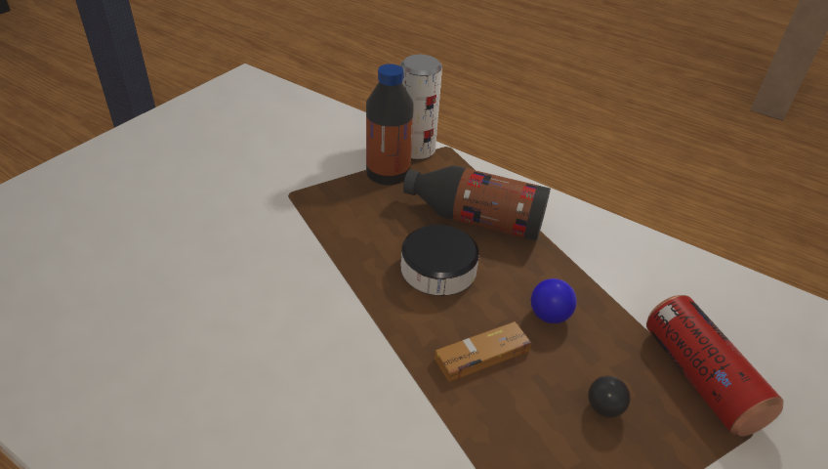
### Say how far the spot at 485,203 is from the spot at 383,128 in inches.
6 inches

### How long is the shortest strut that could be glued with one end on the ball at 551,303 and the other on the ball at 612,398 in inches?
3 inches

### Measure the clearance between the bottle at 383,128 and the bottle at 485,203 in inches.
1 inch

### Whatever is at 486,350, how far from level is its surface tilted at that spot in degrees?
0°

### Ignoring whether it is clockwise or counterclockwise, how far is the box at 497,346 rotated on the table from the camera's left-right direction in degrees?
26°

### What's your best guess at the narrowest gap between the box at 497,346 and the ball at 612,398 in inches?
3 inches

